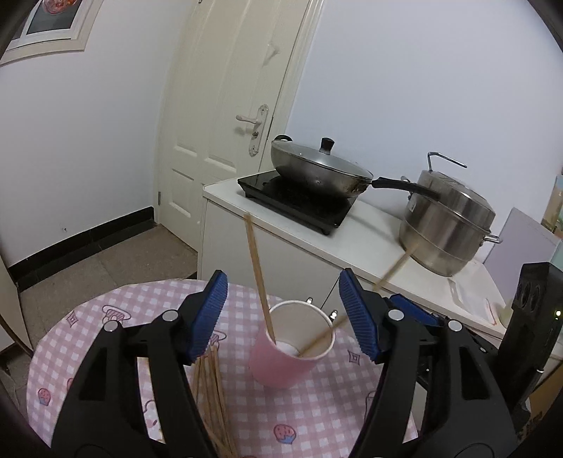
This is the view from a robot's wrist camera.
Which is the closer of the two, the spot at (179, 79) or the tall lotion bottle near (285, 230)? Tall lotion bottle not found.
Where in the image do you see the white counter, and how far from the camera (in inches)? (369, 239), 21.5 in
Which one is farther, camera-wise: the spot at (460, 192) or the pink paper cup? The spot at (460, 192).
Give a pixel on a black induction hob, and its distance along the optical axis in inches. (299, 200), 21.4 in
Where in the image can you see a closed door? (225, 123)
